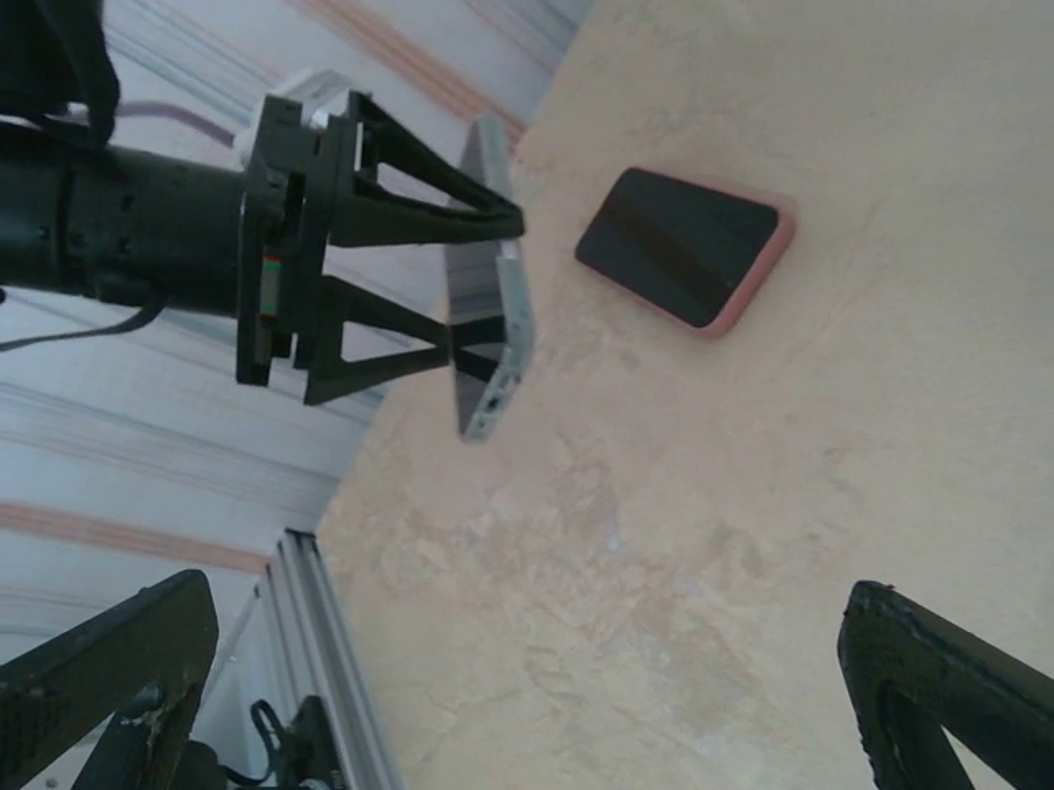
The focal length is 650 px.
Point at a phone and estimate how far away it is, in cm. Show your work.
Pixel: (694, 247)
Edge pixels: (648, 302), (716, 189)
Size in pixels = √((716 − 648)² + (302 − 189)²) = 132 px
Physical size ≈ 7.1 cm
Depth = focal length × physical size / size in pixels = 650 × 7.1 / 132 = 35.0 cm
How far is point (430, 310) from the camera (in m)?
0.676
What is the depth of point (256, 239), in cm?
21.4
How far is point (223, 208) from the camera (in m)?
0.232
